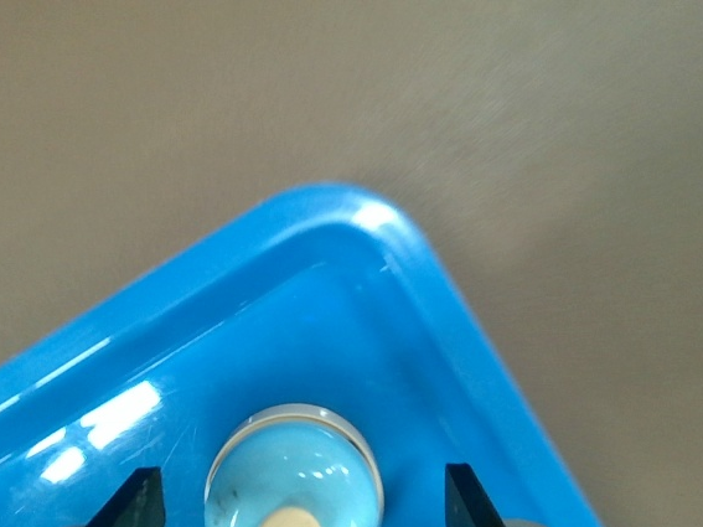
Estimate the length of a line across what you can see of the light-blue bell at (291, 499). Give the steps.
Actual span ≈ 5.9 cm
Opposite edges: (205, 499), (382, 499)
Apparent span = 382 − 205 = 177 px
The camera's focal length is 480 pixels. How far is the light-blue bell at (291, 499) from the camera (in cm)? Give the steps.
Depth = focal length × actual span ÷ apparent span = 480 × 5.9 ÷ 177 = 16.0 cm
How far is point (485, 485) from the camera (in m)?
0.191
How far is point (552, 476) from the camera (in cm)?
16.0
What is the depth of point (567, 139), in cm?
18.9
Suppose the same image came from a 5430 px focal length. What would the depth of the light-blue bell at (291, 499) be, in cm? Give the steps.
Depth = focal length × actual span ÷ apparent span = 5430 × 5.9 ÷ 177 = 181.0 cm
